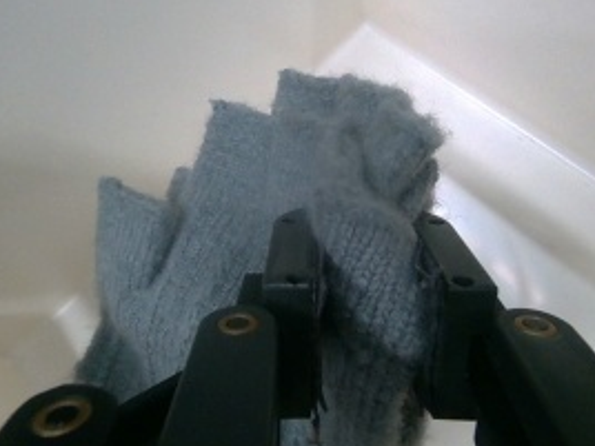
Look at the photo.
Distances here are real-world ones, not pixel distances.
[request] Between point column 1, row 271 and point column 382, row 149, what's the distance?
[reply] They're about 7.4 in apart.
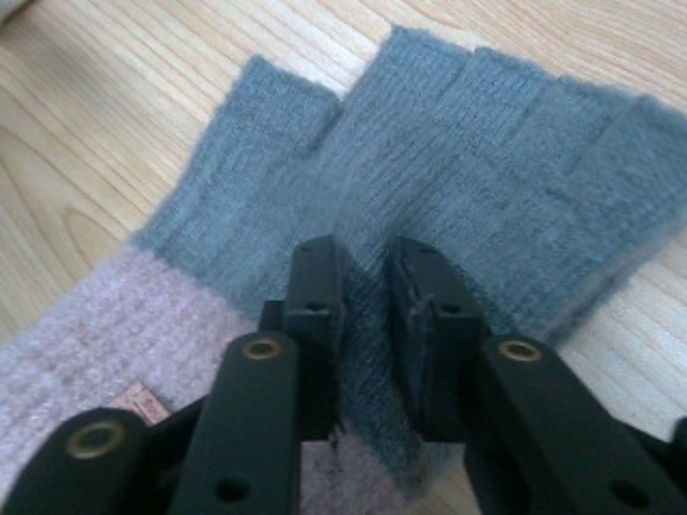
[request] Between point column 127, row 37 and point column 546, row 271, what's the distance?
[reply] They're about 6.1 in apart.
